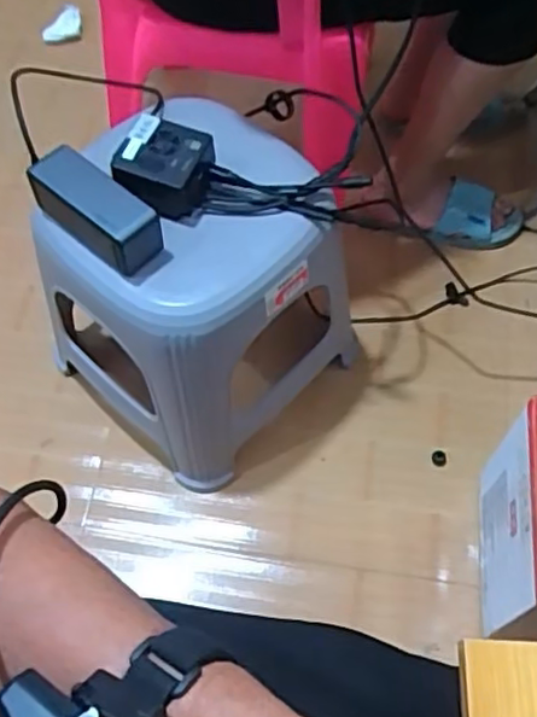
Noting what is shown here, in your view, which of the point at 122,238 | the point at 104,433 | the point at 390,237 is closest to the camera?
the point at 122,238

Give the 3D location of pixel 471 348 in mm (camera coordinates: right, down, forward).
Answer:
(272, -13, 1000)

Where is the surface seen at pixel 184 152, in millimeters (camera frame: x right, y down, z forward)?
(-79, -192, 711)

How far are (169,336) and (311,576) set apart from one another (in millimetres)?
345

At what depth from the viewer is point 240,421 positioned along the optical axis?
0.89 m

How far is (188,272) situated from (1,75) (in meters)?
0.86

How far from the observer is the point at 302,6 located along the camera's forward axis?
784 millimetres

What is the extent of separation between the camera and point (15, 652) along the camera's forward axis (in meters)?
0.30

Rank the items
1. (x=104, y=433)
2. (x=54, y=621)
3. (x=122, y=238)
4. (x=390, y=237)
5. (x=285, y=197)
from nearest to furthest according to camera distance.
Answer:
(x=54, y=621)
(x=122, y=238)
(x=285, y=197)
(x=104, y=433)
(x=390, y=237)

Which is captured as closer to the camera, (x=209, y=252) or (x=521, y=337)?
(x=209, y=252)

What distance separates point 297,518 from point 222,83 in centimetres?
50.3

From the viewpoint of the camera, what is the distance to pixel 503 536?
31.66 inches

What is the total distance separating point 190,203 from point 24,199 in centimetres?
44.6

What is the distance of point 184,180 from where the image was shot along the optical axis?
2.308 ft

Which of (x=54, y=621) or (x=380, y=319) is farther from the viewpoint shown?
(x=380, y=319)

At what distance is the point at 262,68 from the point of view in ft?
2.78

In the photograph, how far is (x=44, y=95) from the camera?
1440mm

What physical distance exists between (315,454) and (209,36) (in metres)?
0.49

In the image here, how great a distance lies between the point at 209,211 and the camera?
29.02 inches

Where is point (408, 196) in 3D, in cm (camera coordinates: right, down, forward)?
(19.6, -22.5, 105.6)

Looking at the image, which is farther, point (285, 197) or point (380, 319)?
point (380, 319)

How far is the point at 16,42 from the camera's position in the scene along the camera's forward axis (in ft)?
4.36

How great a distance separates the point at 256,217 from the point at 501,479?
1.254ft
